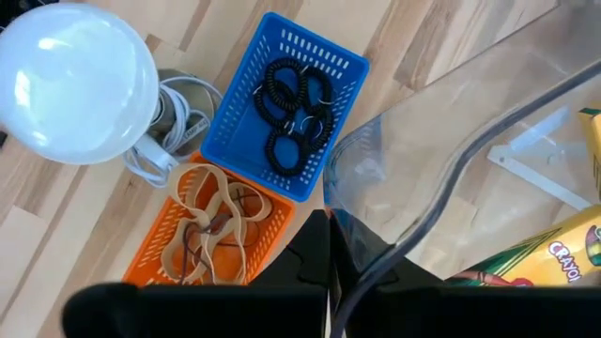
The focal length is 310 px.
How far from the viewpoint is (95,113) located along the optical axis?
6.84 inches

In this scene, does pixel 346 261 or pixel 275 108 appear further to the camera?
pixel 275 108

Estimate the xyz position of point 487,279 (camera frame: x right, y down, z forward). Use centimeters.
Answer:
(11.0, 6.4, 17.8)

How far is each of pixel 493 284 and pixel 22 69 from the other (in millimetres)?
298

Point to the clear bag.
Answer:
(362, 236)

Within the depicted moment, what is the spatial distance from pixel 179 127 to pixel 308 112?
5.40 inches

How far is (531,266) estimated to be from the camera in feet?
0.571

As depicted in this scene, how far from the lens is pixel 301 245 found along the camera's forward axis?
0.075m

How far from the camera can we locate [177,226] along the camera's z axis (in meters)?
0.334

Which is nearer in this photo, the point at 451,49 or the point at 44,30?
the point at 44,30

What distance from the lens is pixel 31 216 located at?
0.336 m

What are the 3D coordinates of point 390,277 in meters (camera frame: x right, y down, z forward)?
(0.018, 0.021, 0.060)

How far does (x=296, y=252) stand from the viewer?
7.1cm

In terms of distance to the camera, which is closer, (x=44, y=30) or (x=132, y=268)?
(x=44, y=30)

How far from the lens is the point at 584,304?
3.4 cm

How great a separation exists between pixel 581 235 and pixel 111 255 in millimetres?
417

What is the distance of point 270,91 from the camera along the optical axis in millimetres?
327

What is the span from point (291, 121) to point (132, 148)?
0.528 ft
